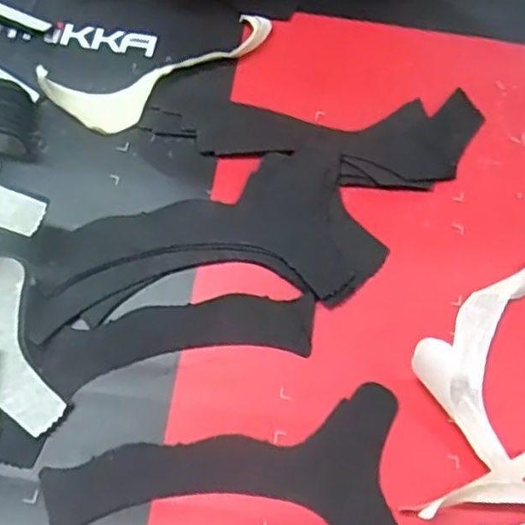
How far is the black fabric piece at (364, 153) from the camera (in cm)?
43.1
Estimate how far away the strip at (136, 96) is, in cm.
43.5
